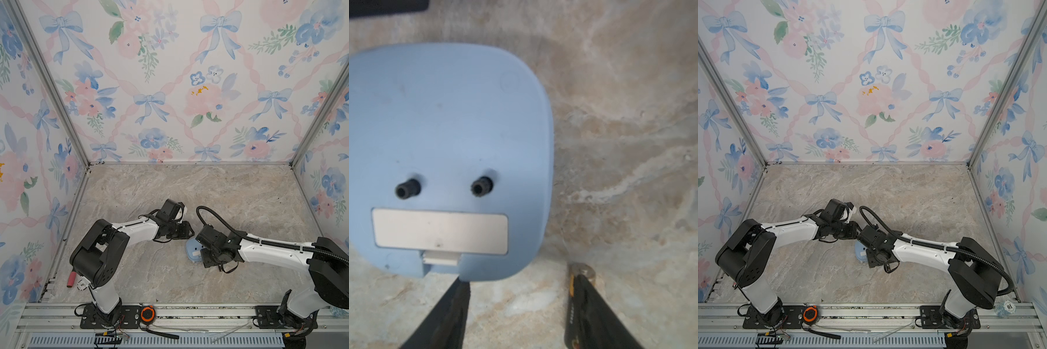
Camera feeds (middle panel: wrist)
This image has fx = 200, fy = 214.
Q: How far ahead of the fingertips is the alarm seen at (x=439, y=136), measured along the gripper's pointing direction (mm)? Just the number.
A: 11
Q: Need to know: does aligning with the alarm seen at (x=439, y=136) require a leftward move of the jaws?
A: yes
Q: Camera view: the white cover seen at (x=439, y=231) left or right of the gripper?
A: left
